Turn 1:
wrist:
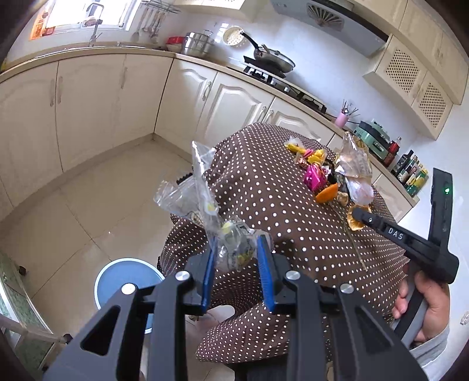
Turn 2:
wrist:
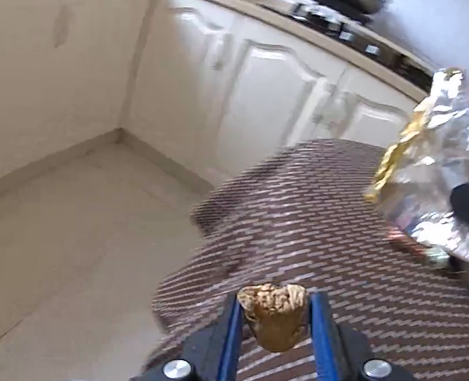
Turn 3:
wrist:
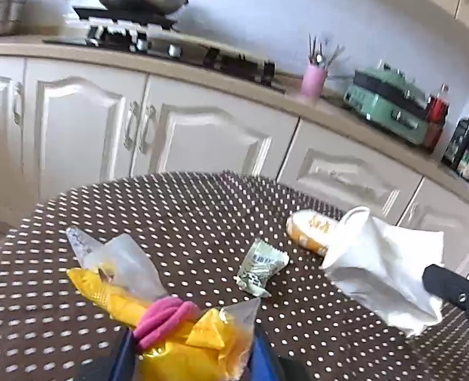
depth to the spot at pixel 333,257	20.4 centimeters
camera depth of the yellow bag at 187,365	10.1 centimeters
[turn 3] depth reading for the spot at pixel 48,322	17.4 centimeters
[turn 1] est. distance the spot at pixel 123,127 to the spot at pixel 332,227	133.7 centimeters
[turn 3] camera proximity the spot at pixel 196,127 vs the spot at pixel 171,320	the spot at pixel 171,320
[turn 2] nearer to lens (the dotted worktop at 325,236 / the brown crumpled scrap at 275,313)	the brown crumpled scrap
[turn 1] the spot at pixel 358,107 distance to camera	113.7 centimeters
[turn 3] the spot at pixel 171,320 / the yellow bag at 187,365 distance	1.8 centimeters
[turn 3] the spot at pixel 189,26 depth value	126.2 centimeters
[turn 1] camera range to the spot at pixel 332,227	22.1 centimeters
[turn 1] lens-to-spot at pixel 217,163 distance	33.4 centimeters
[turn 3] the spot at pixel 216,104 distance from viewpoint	84.6 centimeters
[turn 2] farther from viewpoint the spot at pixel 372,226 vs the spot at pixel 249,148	the spot at pixel 249,148
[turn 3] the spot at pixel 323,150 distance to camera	87.0 centimeters
